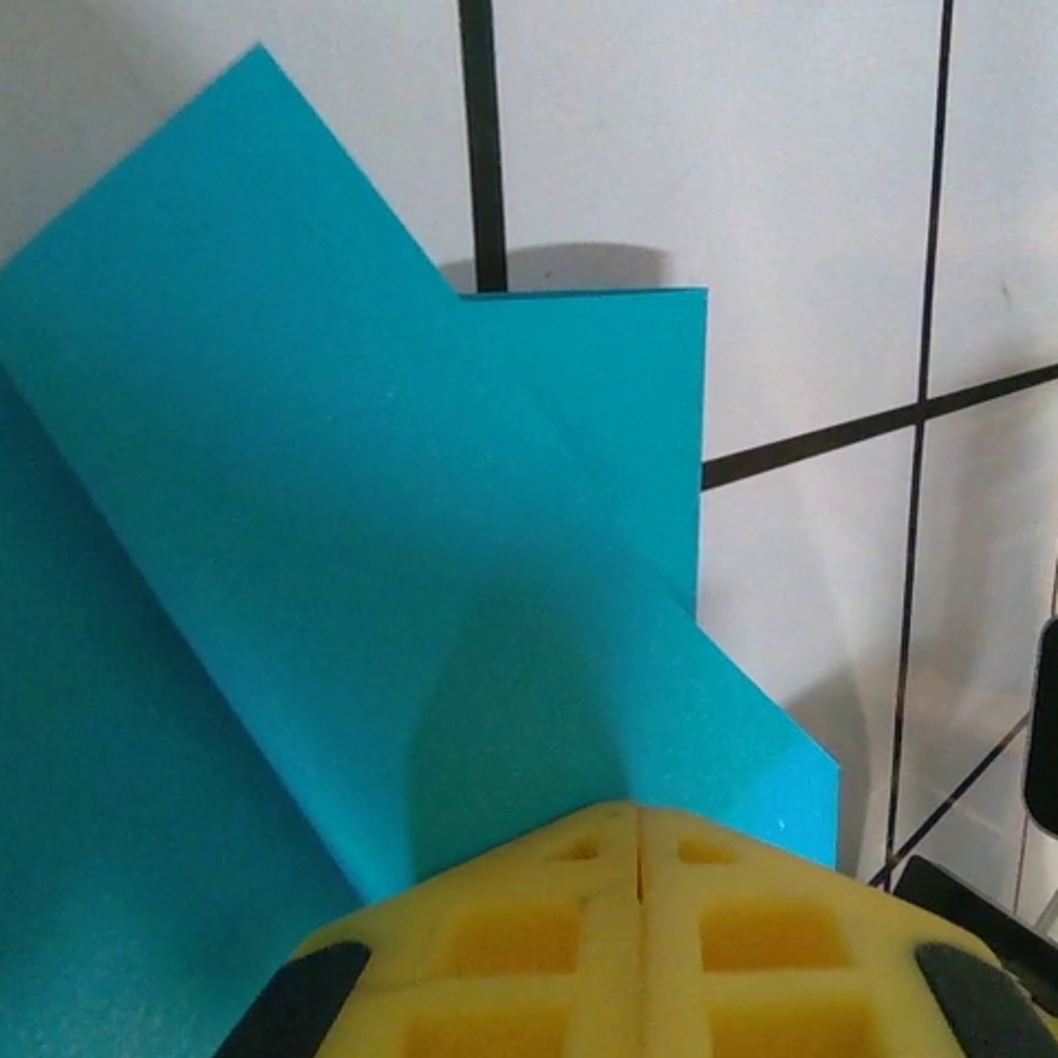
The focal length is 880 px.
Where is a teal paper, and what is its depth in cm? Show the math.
Location: (406, 585)
Edge pixels: (225, 694), (561, 441)
Size in pixels = √((561 − 225)² + (694 − 441)²) = 421 px
Real size ≈ 3.3 cm
Distance = focal length × real size ÷ size in pixels = 880 × 3.3 ÷ 421 = 6.9 cm
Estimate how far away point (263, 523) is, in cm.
6.1
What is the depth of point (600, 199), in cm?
9.4
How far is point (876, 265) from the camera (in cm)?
14.1
